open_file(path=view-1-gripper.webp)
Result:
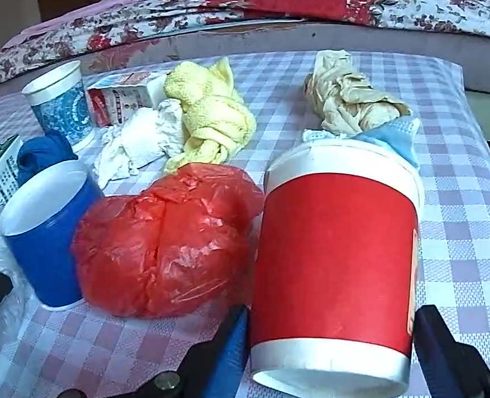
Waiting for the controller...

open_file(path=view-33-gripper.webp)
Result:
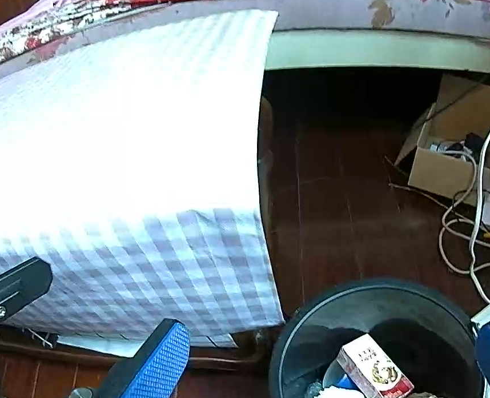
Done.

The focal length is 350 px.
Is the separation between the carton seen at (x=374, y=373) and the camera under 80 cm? yes
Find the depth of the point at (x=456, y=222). approx. 70 cm
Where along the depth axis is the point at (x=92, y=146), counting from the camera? approx. 34 cm
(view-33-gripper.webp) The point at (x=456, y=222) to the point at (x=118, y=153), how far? approx. 72 cm
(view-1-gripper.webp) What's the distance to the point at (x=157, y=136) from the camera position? approx. 27 cm
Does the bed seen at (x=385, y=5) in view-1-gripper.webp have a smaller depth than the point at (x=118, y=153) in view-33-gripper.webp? no
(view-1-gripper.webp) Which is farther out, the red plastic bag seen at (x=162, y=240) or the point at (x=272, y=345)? the red plastic bag seen at (x=162, y=240)
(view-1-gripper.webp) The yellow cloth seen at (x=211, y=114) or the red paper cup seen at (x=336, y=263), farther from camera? the yellow cloth
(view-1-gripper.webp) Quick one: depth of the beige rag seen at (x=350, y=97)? approx. 24 cm
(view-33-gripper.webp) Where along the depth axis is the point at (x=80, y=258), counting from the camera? approx. 30 cm
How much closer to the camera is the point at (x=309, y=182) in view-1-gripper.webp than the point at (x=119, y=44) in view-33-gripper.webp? 50 cm
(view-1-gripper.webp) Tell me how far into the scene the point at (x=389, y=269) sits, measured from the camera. approx. 10 cm
